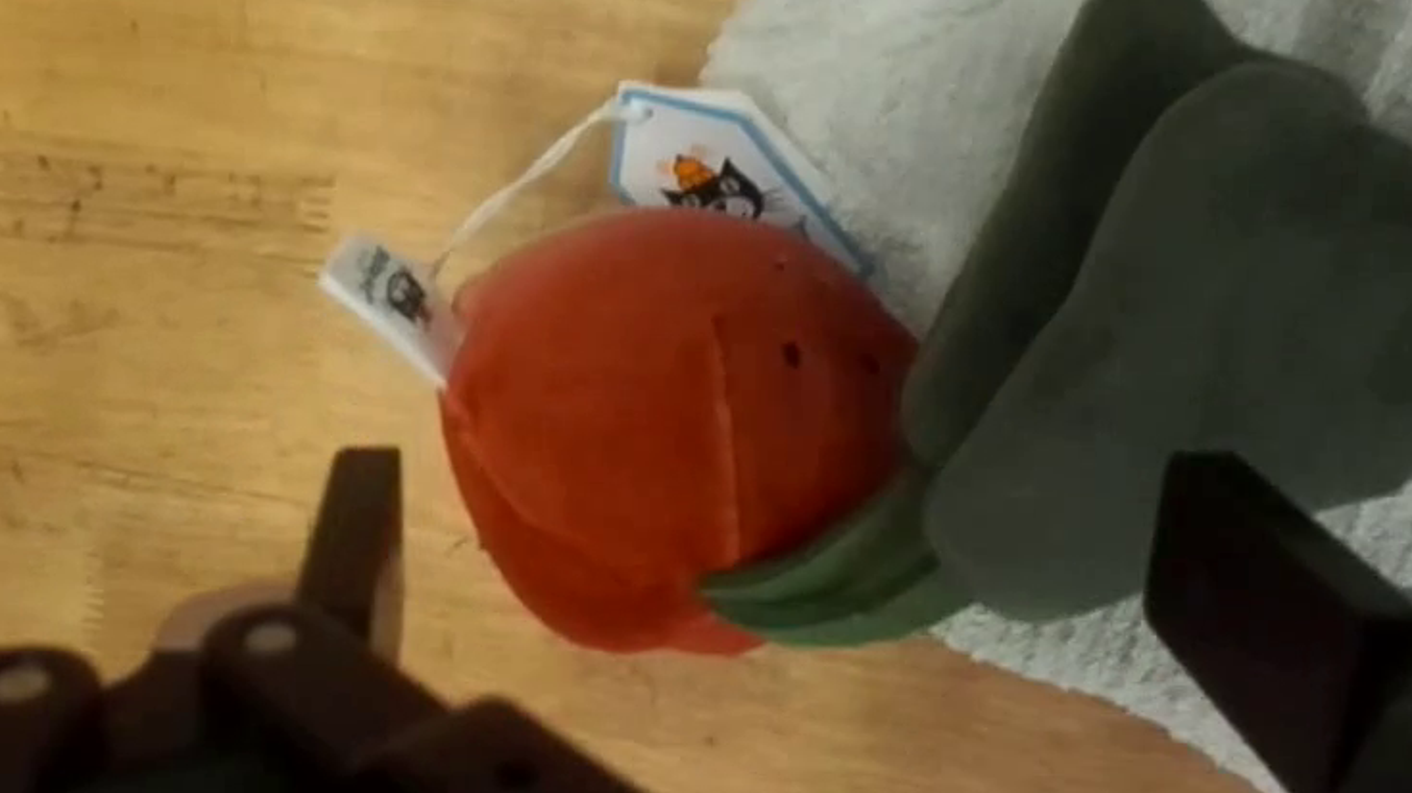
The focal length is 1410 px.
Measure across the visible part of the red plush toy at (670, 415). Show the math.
Actual size ≈ 6.9 cm
Opposite edges: (632, 651), (704, 212)
Apparent size = √((704 - 632)² + (651 - 212)²) = 445 px
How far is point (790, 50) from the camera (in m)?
0.243
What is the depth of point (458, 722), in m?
0.097
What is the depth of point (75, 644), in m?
0.330
